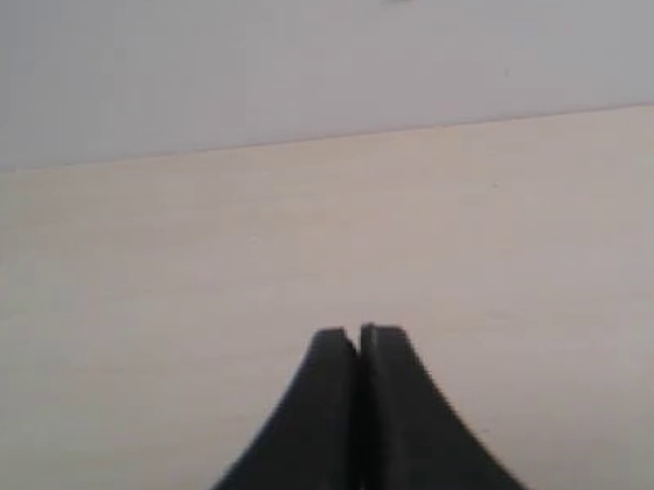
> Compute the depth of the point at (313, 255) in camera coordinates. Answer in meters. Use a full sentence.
The z-distance from the camera to the point at (313, 255) is 0.556 m.
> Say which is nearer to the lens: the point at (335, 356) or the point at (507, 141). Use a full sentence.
Looking at the point at (335, 356) and the point at (507, 141), what sits nearer the lens is the point at (335, 356).
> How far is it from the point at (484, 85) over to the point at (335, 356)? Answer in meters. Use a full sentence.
The actual distance between the point at (484, 85) and the point at (335, 356) is close to 0.632 m.
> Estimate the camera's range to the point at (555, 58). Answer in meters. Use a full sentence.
The z-distance from the camera to the point at (555, 58) is 0.695 m.
